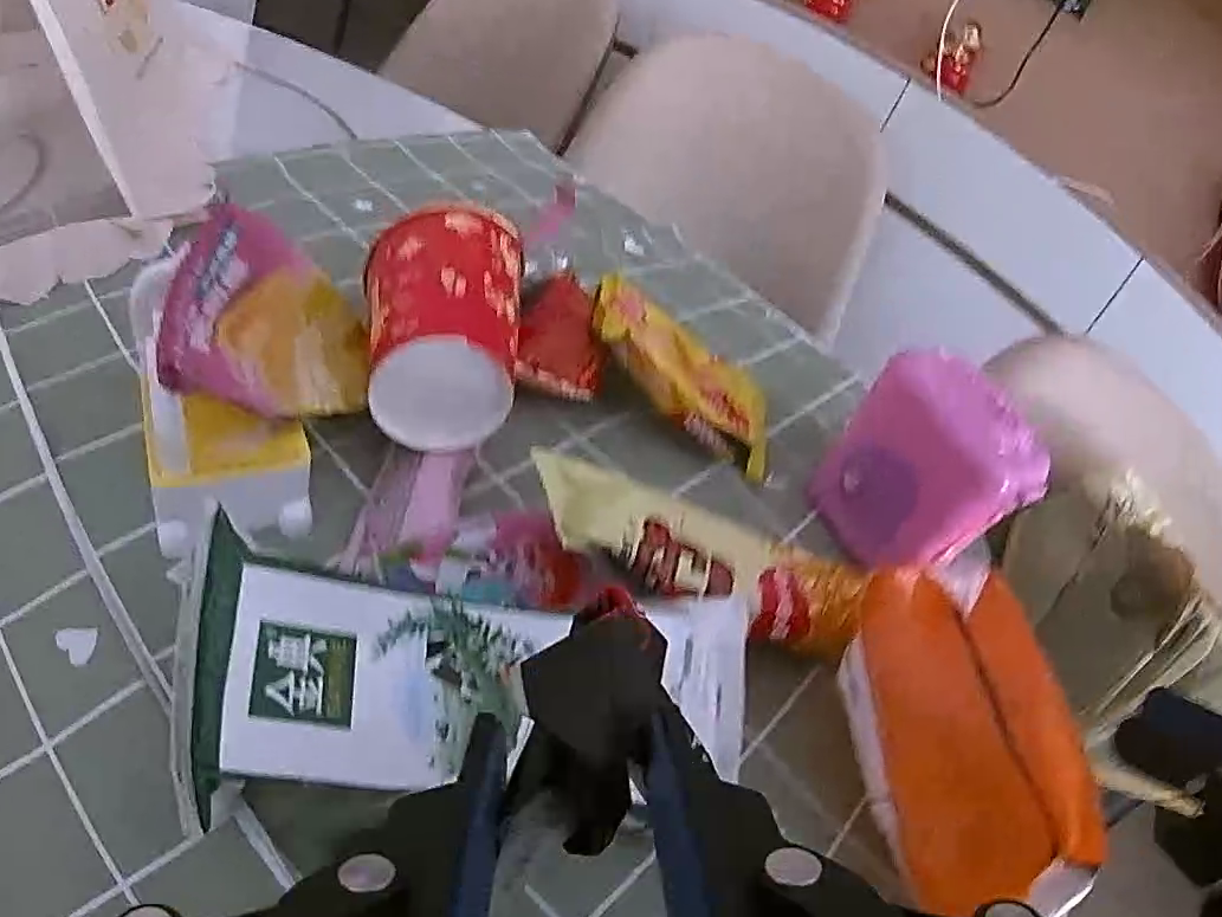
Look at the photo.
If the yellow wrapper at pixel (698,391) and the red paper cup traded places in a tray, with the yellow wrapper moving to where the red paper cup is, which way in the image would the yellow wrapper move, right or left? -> left
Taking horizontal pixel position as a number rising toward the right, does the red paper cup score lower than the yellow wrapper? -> yes
